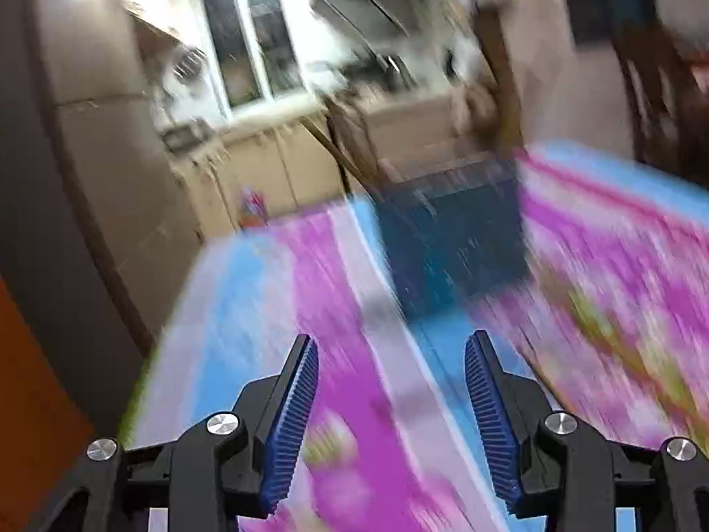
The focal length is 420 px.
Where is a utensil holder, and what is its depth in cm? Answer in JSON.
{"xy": [454, 239], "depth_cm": 39.1}
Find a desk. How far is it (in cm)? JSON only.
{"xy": [323, 287], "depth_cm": 53.5}
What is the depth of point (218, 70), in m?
3.27
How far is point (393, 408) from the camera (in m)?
0.32
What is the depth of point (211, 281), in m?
0.63
